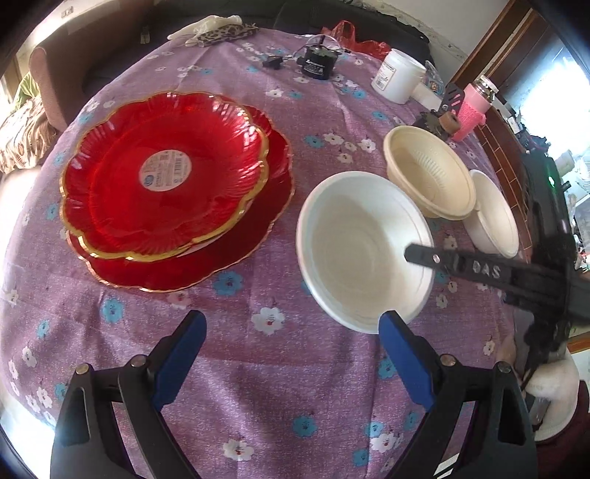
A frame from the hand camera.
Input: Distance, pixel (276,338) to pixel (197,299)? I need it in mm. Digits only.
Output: 69
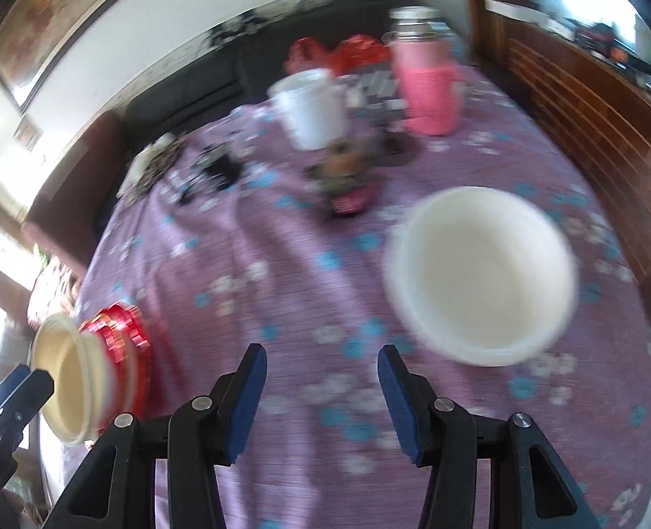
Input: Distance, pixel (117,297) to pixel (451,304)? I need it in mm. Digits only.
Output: 474
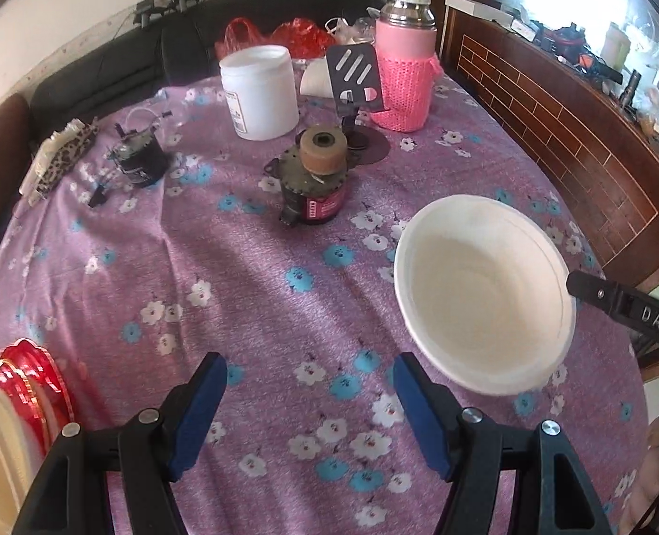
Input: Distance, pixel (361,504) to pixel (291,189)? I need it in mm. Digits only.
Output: 242
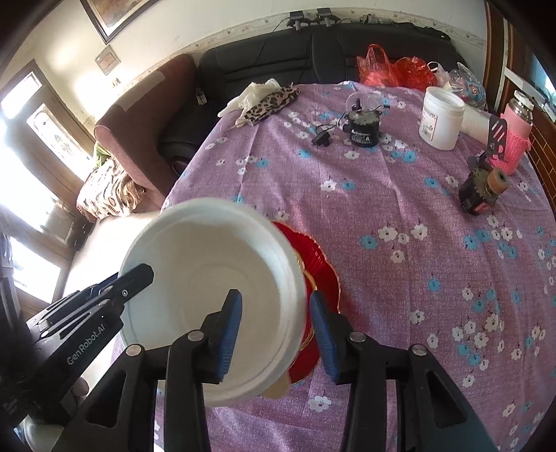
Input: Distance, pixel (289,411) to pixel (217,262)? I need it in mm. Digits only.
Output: 193
